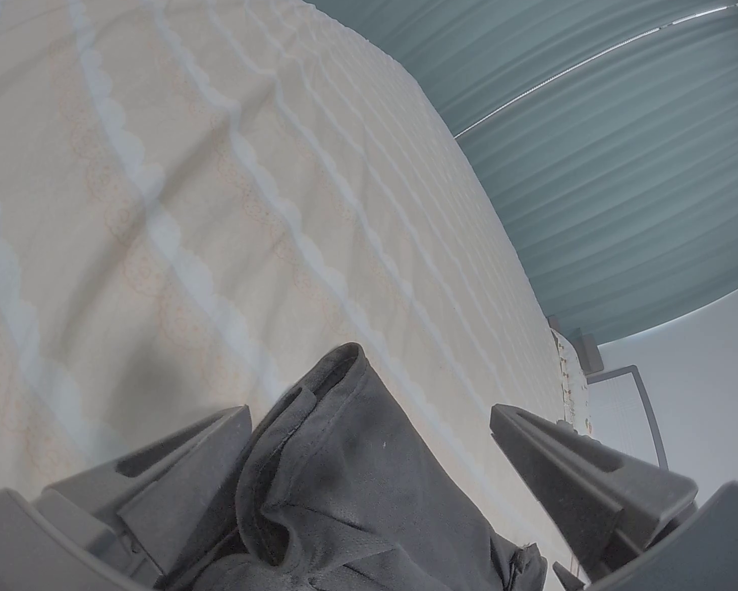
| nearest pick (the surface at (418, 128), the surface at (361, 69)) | the surface at (361, 69) |
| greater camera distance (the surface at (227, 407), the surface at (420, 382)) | the surface at (420, 382) |
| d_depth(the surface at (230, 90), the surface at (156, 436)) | 7 centimetres |
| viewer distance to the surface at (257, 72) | 18 centimetres |
